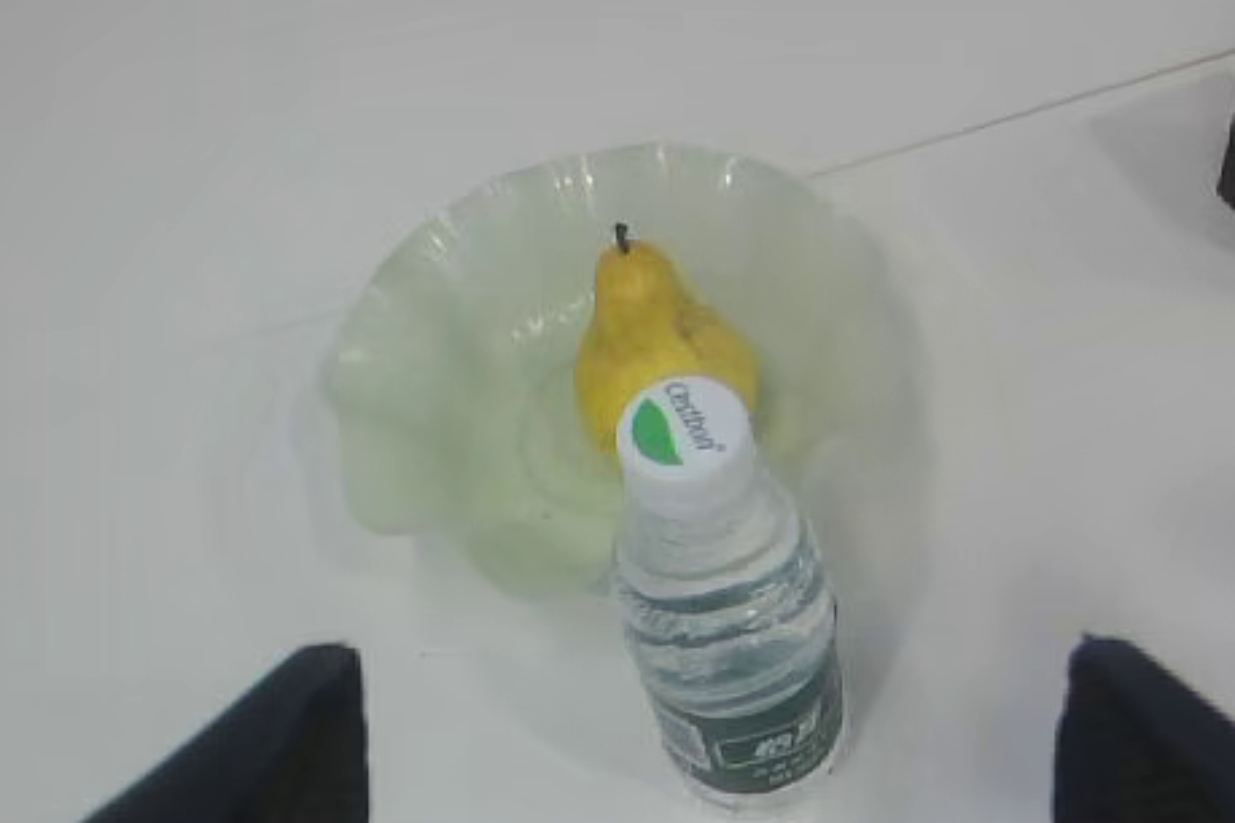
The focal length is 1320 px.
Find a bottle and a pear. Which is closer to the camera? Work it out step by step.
Bottle: pixel (722, 579), depth ~ 32.9 cm
Pear: pixel (657, 332), depth ~ 47.3 cm
Compare the depths: 32.9 < 47.3
Closer: bottle
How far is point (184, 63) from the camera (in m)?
0.745
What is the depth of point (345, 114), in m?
0.696
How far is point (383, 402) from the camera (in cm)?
50.8
